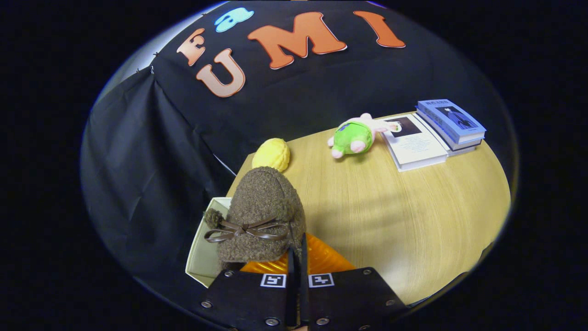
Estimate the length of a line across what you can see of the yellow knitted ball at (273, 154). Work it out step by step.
Physical size ≈ 13.1 cm
Edges: (256, 152), (290, 156)
Apparent size = √((290 - 256)² + (156 - 152)²) = 34 px
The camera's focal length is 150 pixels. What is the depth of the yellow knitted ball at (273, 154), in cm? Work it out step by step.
Depth = focal length · physical size / apparent size = 150 · 13.1 / 34 = 57.8 cm
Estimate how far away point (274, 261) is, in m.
0.092
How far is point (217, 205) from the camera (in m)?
0.346
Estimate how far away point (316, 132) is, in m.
0.771
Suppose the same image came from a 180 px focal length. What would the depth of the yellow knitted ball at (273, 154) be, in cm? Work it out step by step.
Depth = focal length · physical size / apparent size = 180 · 13.1 / 34 = 69.4 cm
